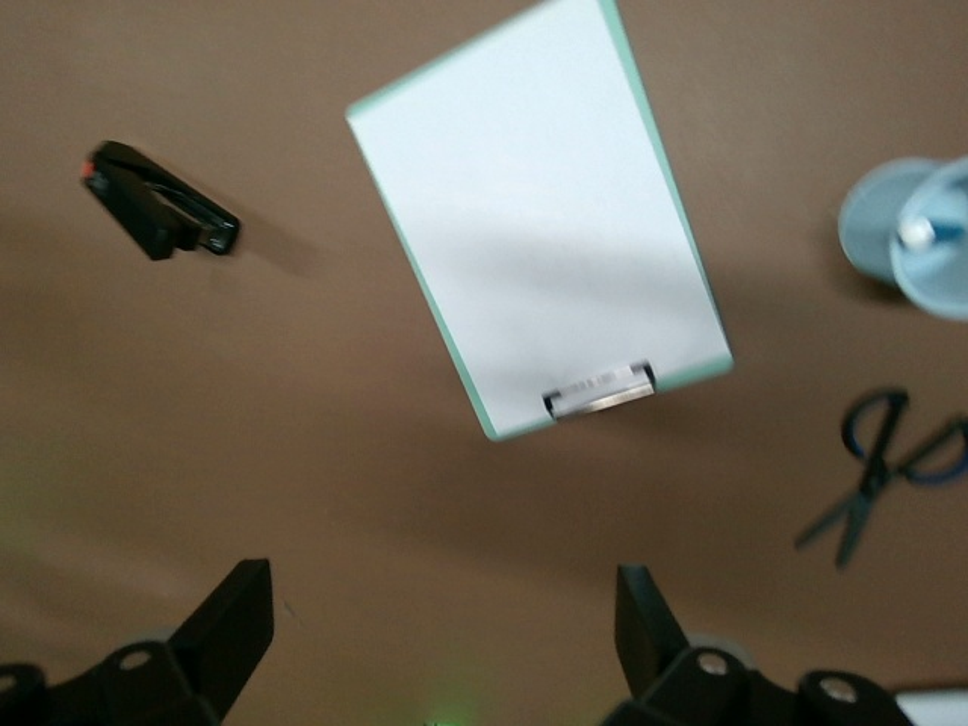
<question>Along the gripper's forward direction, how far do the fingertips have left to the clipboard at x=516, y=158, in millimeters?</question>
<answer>319 millimeters.</answer>
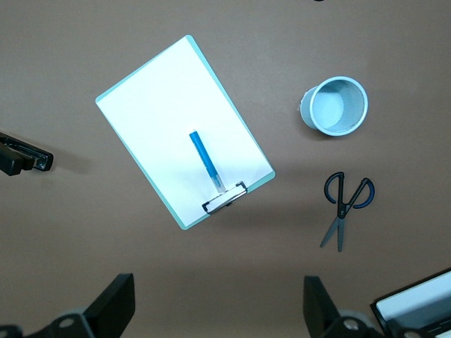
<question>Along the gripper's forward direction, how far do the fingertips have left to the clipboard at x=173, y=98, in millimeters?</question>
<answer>401 millimeters.</answer>
